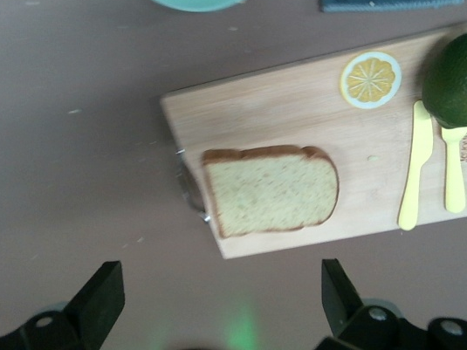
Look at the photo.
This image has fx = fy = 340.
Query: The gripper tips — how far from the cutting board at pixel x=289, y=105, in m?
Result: 0.212
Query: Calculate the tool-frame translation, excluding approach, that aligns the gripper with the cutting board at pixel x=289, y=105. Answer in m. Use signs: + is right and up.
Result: (0.057, 0.076)
